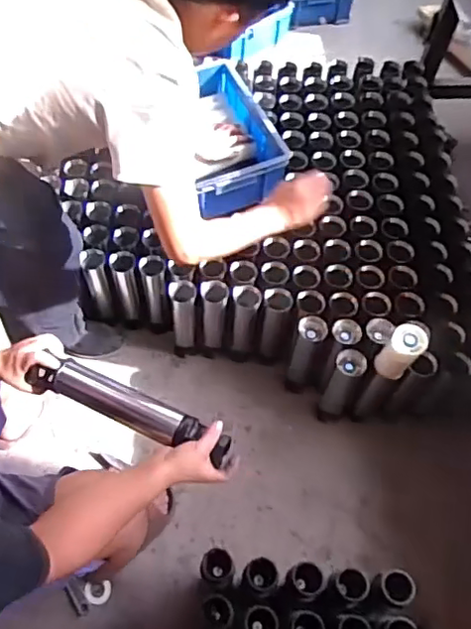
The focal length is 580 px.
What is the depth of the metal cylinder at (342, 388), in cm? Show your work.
Edges: (356, 349), (328, 419)
Real size ~ 18.3 cm
Size in the image = sqrt((356 - 328)**2 + (419 - 349)**2) = 75 px
Depth = focal length * real size / size in the image = 580 * 18.3 / 75 = 141.5 cm
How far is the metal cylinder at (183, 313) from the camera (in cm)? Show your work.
Edges: (183, 280), (183, 355)
Real size ~ 19.5 cm
Size in the image = 355 - 280 = 75 px
Depth = focal length * real size / size in the image = 580 * 19.5 / 75 = 150.8 cm
